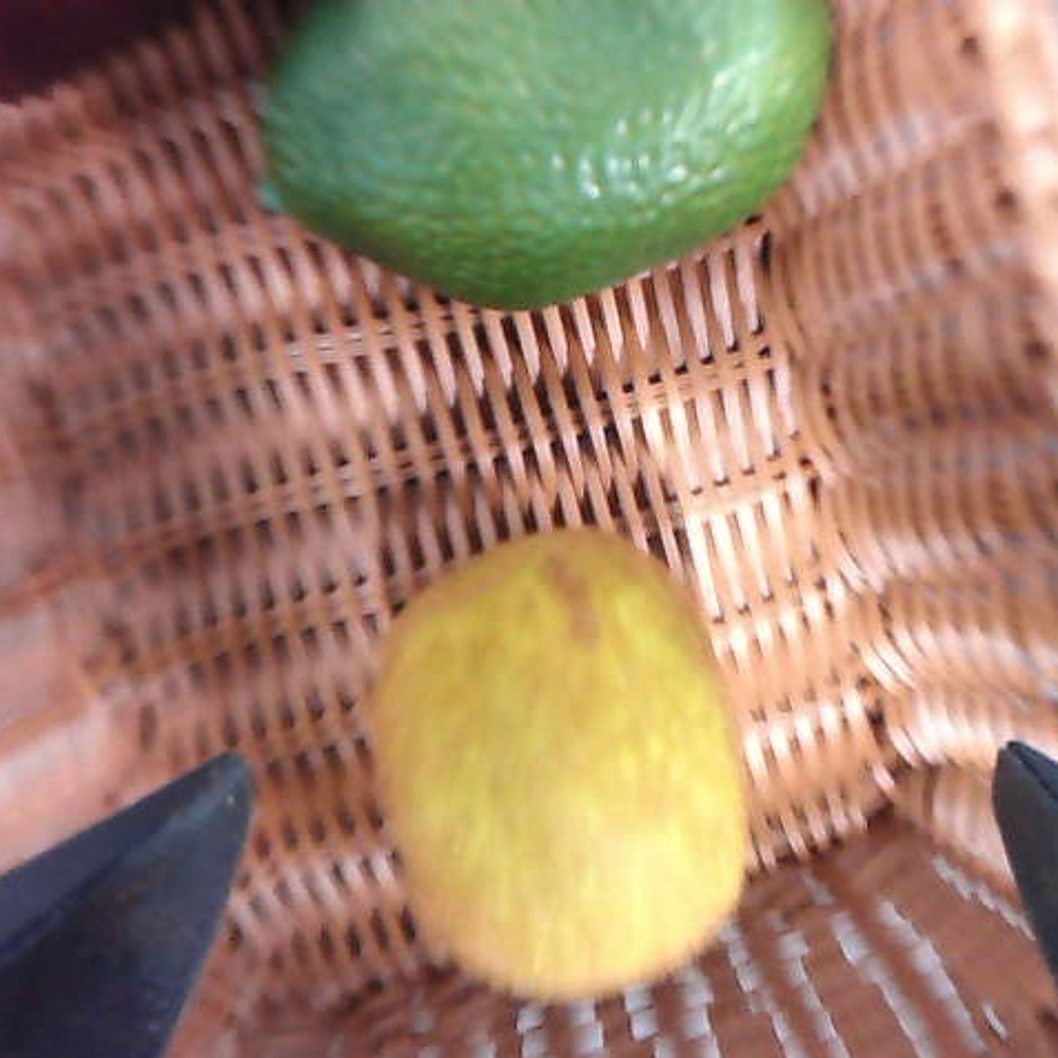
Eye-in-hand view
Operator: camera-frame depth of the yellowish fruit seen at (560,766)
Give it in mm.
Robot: Maybe 143 mm.
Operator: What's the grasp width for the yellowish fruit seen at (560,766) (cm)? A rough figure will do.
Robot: It measures about 6 cm.
